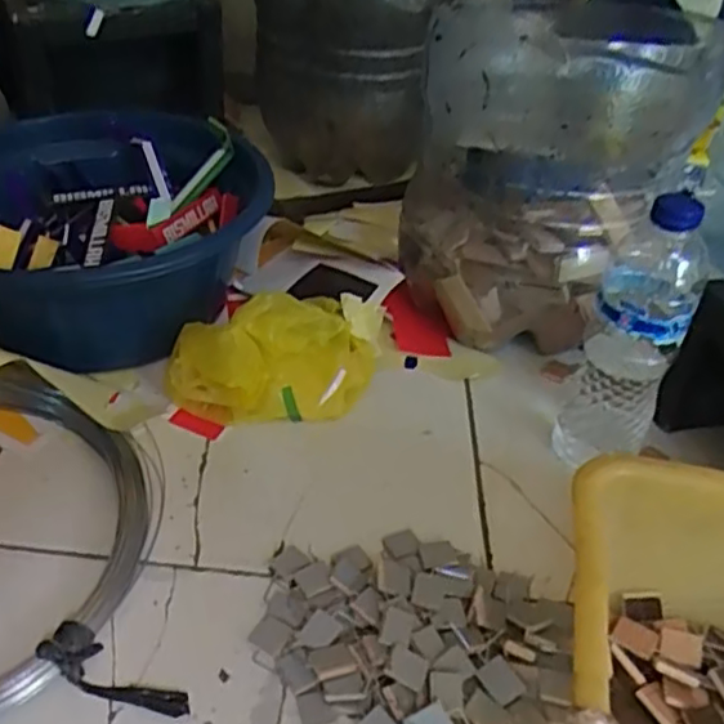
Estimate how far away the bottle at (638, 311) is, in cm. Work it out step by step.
Edge pixels: (682, 190), (591, 459)
True span ≈ 21.0 cm
Apparent span = √((682 - 591)² + (459 - 190)²) = 284 px
Focal length ≈ 770 px
Depth = focal length × true span / apparent span = 770 × 21.0 / 284 = 56.9 cm
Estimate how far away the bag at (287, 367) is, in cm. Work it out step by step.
Edge pixels: (168, 360), (379, 360)
True span ≈ 18.1 cm
Apparent span = 379 - 168 = 211 px
Depth = focal length × true span / apparent span = 770 × 18.1 / 211 = 66.1 cm
